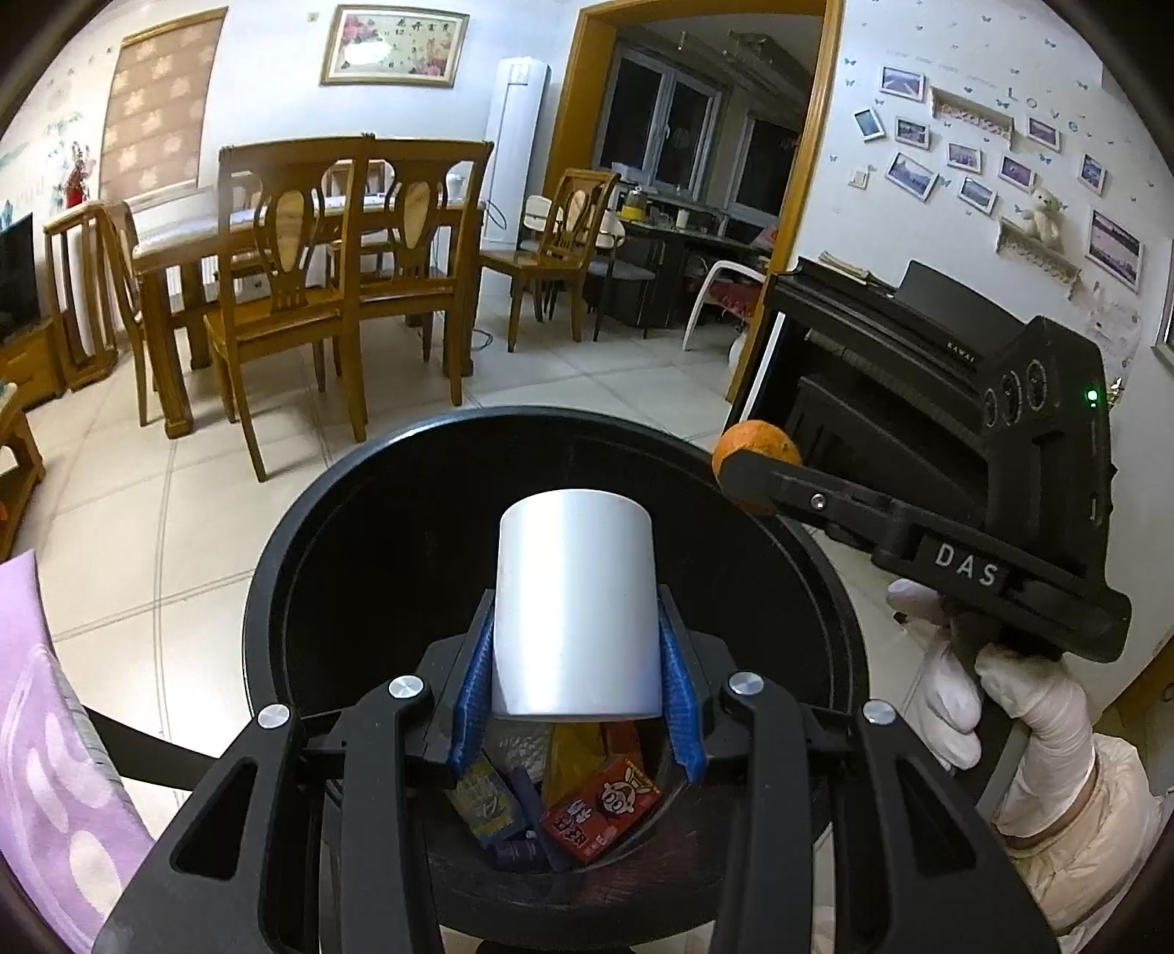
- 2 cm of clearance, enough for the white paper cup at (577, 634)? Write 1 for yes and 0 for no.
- 0
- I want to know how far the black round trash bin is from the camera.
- 22.7 cm.
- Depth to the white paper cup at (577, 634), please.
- 9.1 cm.
